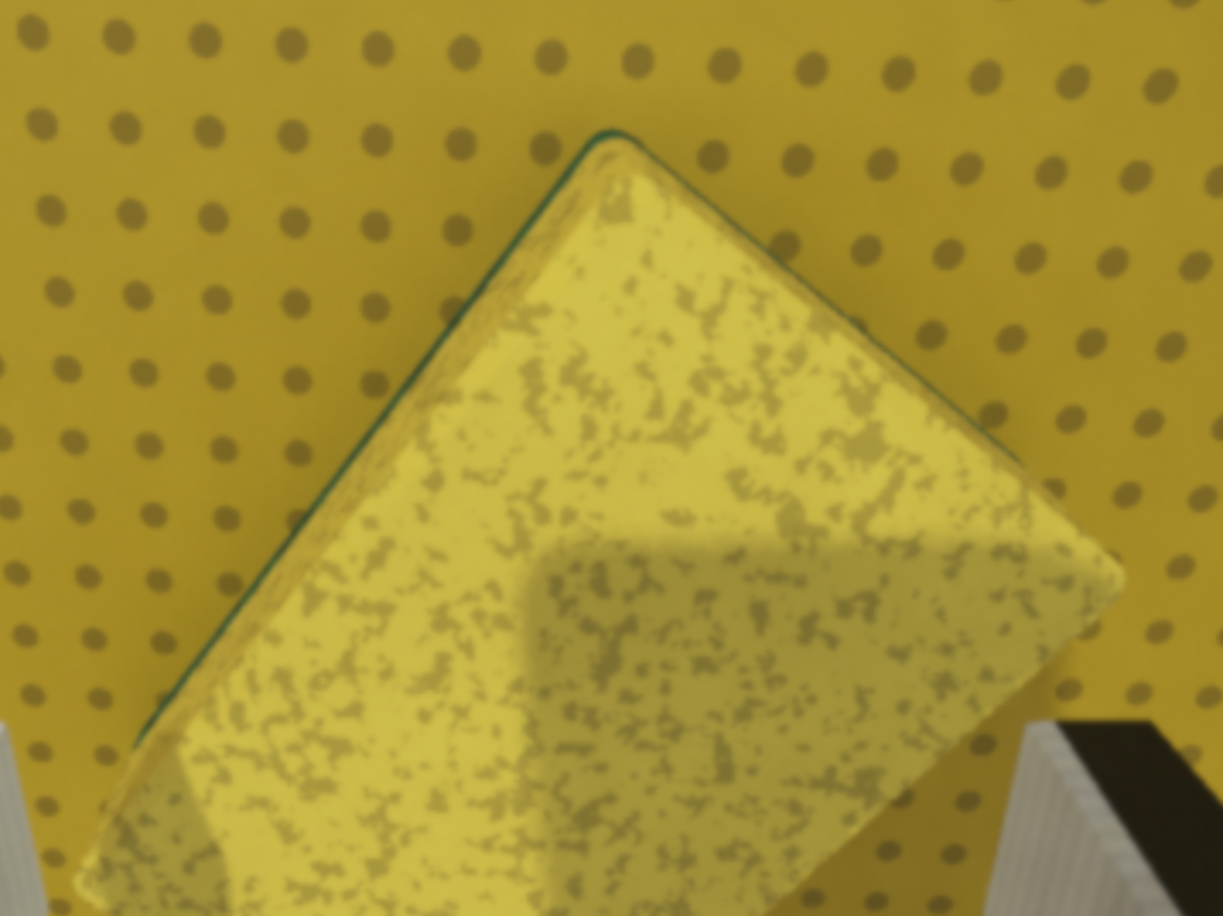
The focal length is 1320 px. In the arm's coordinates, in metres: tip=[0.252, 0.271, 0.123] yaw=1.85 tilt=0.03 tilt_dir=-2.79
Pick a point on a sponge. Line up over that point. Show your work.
Sponge: pixel (585, 654)
Going straight down, the gripper lands at: (509, 667)
Gap right in the image ≈ 0.007 m
Gap up in the image ≈ 0.001 m
Image right, in the arm's axes = (cos(yaw), sin(yaw)) = (cos(1.85), sin(1.85)) = (-0.276, 0.961)
Image up, in the arm's axes = (-sin(yaw), cos(yaw)) = (-0.961, -0.276)
Move = gap right * image right + gap up * image up = 0.007 * (-0.276, 0.961) + 0.001 * (-0.961, -0.276) = (-0.003, 0.006) m
New position = tip + move = (0.252, 0.271) + (-0.003, 0.006) = (0.249, 0.277) m
Length of the move = sqrt((-0.003)^2 + 0.006^2) = 0.007 m
Lined up already (within 0.02 m)? 0.007 < 0.02, so yes
